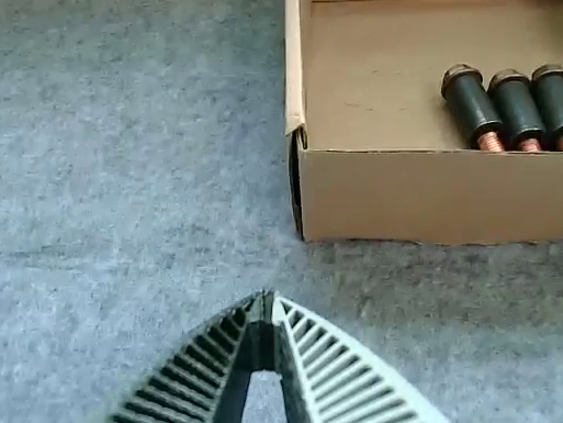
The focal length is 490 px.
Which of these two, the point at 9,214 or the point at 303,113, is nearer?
the point at 303,113

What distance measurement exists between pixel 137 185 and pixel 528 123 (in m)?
0.18

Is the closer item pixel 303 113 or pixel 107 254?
pixel 303 113

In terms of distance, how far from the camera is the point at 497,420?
0.16 meters

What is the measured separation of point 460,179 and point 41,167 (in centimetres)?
19.7

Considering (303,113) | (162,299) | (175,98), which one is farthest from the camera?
(175,98)

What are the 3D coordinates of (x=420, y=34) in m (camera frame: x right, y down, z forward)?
(0.080, -0.102, 0.288)

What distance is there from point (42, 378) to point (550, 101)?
244 millimetres

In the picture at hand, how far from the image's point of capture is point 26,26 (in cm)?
32.7

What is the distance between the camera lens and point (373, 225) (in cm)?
19.7

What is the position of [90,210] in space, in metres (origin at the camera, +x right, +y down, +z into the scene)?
(-0.088, 0.000, 0.230)

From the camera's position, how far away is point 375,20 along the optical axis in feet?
0.98

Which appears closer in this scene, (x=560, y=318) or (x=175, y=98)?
(x=560, y=318)

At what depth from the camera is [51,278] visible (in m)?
0.21

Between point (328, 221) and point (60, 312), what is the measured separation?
11.3cm

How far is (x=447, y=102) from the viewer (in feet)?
0.83

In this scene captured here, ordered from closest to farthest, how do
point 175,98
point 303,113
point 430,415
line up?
point 430,415 < point 303,113 < point 175,98

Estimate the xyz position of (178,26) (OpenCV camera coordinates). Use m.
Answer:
(-0.064, -0.114, 0.314)

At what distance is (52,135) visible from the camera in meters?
0.26

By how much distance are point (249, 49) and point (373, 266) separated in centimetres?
16.0

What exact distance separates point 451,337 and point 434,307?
0.01 meters

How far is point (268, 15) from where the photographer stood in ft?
1.03

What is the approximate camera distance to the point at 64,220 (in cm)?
22.8
